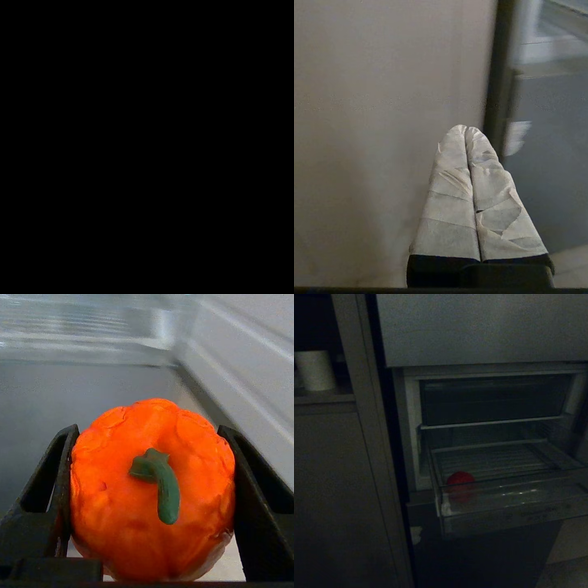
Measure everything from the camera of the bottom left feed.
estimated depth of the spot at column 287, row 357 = 237 mm
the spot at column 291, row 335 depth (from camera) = 229 mm
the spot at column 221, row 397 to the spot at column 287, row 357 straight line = 85 mm
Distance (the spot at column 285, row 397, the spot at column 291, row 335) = 54 mm
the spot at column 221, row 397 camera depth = 311 mm
